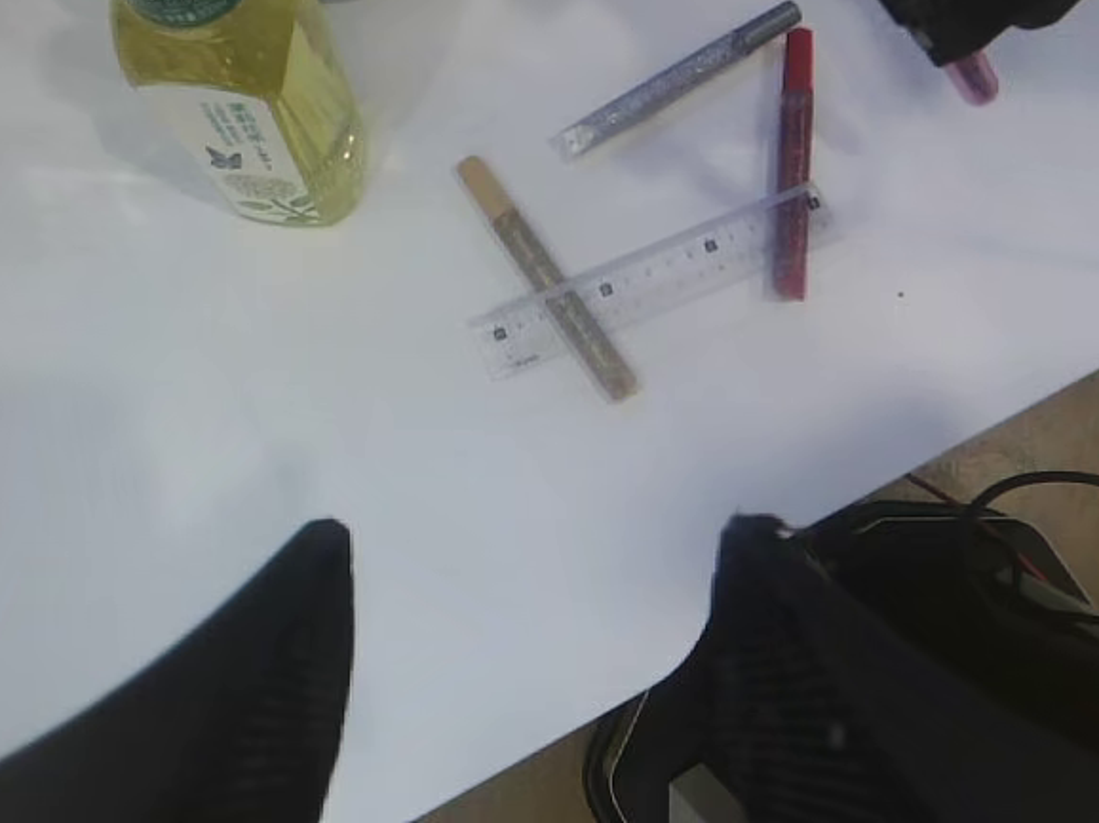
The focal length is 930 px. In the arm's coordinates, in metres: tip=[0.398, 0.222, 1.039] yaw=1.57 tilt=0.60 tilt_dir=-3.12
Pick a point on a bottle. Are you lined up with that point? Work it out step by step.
Bottle: at (221, 35)
Going straight down, the gripper lands at: (533, 562)
Error right in the picture ≈ -0.097 m
Error up in the picture ≈ 0.159 m
Picture right, in the arm's axes = (cos(yaw), sin(yaw)) = (cos(1.57), sin(1.57)) = (0.001, 1.000)
Picture up, in the arm's axes = (-sin(yaw), cos(yaw)) = (-1.000, 0.001)
Move = error right × picture right + error up × picture up = -0.097 × (0.001, 1.000) + 0.159 × (-1.000, 0.001) = (-0.159, -0.097) m
Goal = tip + move = (0.398, 0.222) + (-0.159, -0.097) = (0.239, 0.125) m
Length of the move = √((-0.159)² + (-0.097)²) = 0.186 m
Lined up (within 0.02 m)? 0.186 ≥ 0.02, so no
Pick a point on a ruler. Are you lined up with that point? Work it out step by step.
Ruler: at (725, 251)
Going straight down, the gripper lands at: (533, 562)
Error right in the picture ≈ 0.085 m
Error up in the picture ≈ 0.137 m
Picture right, in the arm's axes = (cos(yaw), sin(yaw)) = (cos(1.57), sin(1.57)) = (0.001, 1.000)
Picture up, in the arm's axes = (-sin(yaw), cos(yaw)) = (-1.000, 0.001)
Move = error right × picture right + error up × picture up = 0.085 × (0.001, 1.000) + 0.137 × (-1.000, 0.001) = (-0.137, 0.085) m
Goal = tip + move = (0.398, 0.222) + (-0.137, 0.085) = (0.261, 0.307) m
Length of the move = √((-0.137)² + 0.085²) = 0.161 m
Lined up (within 0.02 m)? 0.161 ≥ 0.02, so no
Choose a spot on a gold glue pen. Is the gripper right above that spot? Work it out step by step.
Gold glue pen: at (577, 324)
Going straight down, the gripper lands at: (533, 562)
Error right in the picture ≈ 0.018 m
Error up in the picture ≈ 0.101 m
Picture right, in the arm's axes = (cos(yaw), sin(yaw)) = (cos(1.57), sin(1.57)) = (0.001, 1.000)
Picture up, in the arm's axes = (-sin(yaw), cos(yaw)) = (-1.000, 0.001)
Move = error right × picture right + error up × picture up = 0.018 × (0.001, 1.000) + 0.101 × (-1.000, 0.001) = (-0.101, 0.018) m
Goal = tip + move = (0.398, 0.222) + (-0.101, 0.018) = (0.297, 0.240) m
Length of the move = √((-0.101)² + 0.018²) = 0.103 m
Lined up (within 0.02 m)? 0.103 ≥ 0.02, so no
